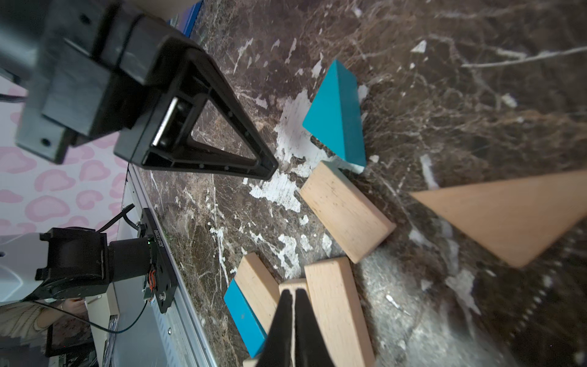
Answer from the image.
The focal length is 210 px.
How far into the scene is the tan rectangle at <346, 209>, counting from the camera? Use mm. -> Approximately 127 mm.
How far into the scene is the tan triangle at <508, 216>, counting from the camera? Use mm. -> Approximately 71 mm.
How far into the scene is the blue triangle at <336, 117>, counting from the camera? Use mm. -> Approximately 117 mm.
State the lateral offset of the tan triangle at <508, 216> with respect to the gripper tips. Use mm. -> Right by 75 mm.
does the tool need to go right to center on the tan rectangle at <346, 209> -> Yes.
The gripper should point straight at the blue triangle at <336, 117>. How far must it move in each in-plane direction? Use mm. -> Right by 25 mm, then up by 67 mm.
